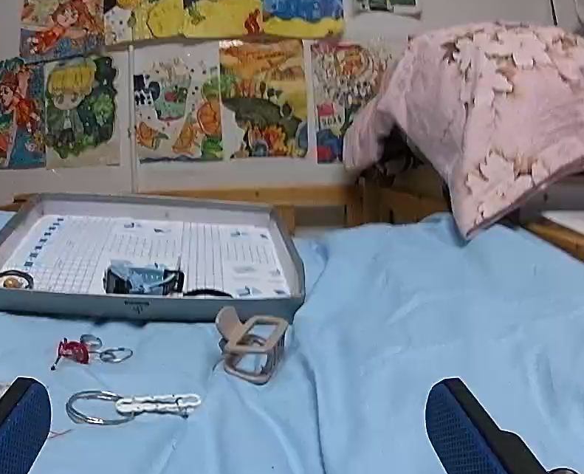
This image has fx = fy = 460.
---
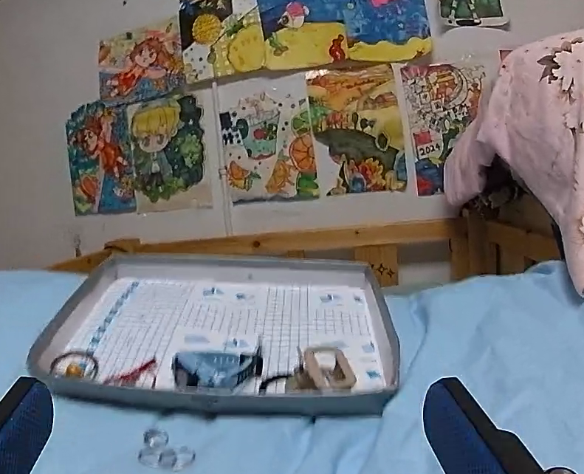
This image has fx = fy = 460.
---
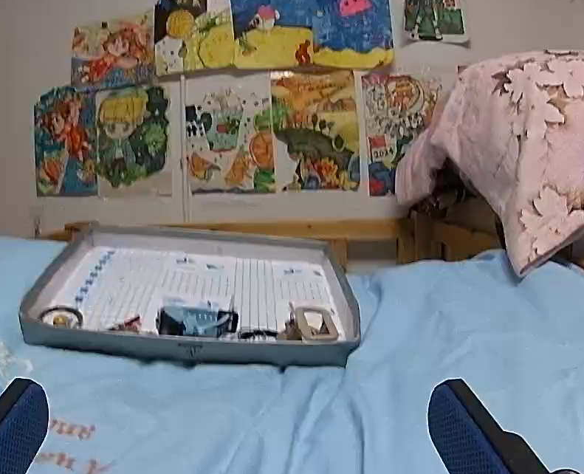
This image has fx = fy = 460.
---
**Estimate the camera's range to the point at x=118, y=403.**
Roughly 32 cm.

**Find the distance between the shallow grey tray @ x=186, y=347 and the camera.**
Roughly 41 cm.

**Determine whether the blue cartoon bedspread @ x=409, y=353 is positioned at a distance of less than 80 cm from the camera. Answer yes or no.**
Yes.

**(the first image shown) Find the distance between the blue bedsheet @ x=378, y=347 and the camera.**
Roughly 31 cm.

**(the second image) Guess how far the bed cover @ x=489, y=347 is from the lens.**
Roughly 38 cm.

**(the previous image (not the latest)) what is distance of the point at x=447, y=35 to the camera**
Roughly 117 cm.

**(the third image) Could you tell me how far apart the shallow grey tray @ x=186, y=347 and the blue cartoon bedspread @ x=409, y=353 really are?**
Roughly 20 cm.

